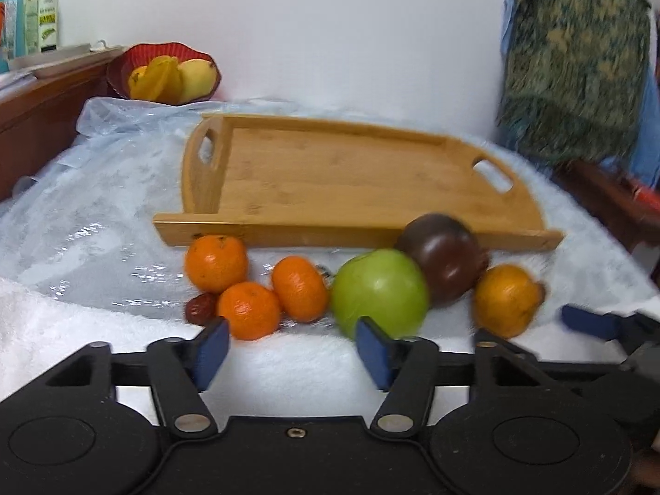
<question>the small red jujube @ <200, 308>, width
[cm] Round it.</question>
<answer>About 2 cm, judging by the image.</answer>
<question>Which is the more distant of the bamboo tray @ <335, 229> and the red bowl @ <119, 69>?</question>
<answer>The more distant is the red bowl.</answer>
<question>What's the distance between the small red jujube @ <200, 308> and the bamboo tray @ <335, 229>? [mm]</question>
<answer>Straight line: 109 mm.</answer>
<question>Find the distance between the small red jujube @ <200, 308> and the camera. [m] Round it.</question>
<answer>Close to 0.19 m.</answer>
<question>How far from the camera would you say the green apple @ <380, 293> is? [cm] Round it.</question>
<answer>It's 18 cm away.</answer>
